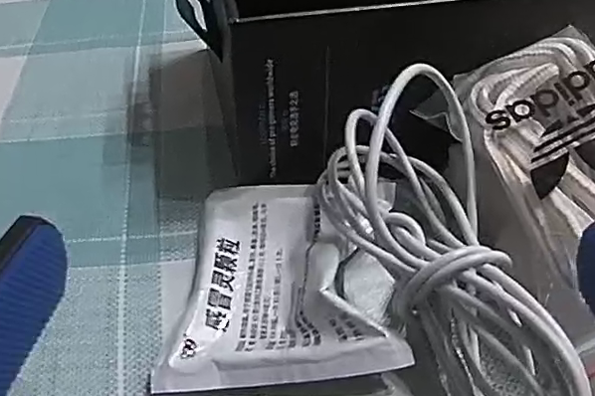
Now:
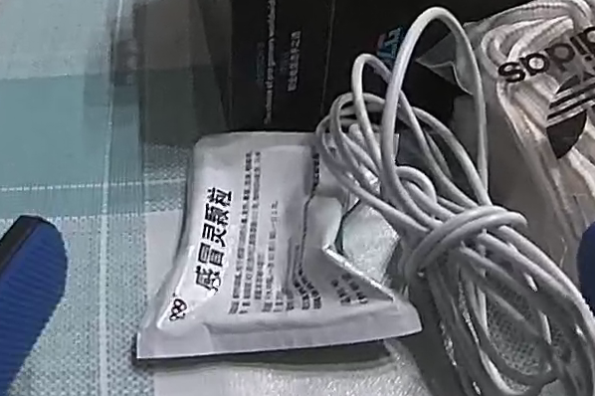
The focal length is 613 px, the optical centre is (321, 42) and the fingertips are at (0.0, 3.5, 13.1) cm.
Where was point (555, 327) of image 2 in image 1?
[538, 360]
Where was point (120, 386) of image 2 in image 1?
out of view
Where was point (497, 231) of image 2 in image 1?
[483, 270]
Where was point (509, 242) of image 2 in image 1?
[495, 281]
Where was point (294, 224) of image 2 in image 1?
[296, 269]
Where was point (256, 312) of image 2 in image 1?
[260, 350]
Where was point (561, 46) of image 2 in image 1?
[546, 92]
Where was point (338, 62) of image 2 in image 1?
[335, 118]
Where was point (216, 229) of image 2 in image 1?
[224, 275]
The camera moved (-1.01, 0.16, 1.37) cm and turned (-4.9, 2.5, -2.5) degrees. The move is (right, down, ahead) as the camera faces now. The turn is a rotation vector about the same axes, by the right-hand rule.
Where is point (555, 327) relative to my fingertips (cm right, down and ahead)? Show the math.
In image 1: (538, 360)
Lens distortion: significant, but it mostly cancels in the depth
With the camera's turn undone = (538, 360) rotated by (4.9, -2.5, 2.5) degrees = (488, 300)
Shift in x = 488 - 555 = -67 px
Pixels from centre = 488 - 321 = 167 px
Depth = (focal length · move right - pixels from centre · move ahead) / shift = (613 · (-1.01) - 167 · 1.37) / (-67) = (-619.13 - 228.79) / (-67) = -847.92 / (-67) = 12.7 cm
Right of the camera ≈ 5.6 cm
Down from the camera ≈ 6.8 cm
Offset = (right, down, depth) - fingertips = (5.6, 6.8, 12.7) - (0.0, 3.5, 13.1) = (5.6, 3.3, -0.4) cm
Between the fingers? no
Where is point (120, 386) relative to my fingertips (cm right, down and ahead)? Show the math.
In image 1: out of view, so can't triangulate
Depth ≈ 13.0 cm
Right of the camera ≈ -5.0 cm
Down from the camera ≈ 8.6 cm
Offset = (right, down, depth) - fingertips = (-5.0, 8.6, 13.0) - (0.0, 3.5, 13.1) = (-5.0, 5.1, -0.1) cm
Between the fingers? no
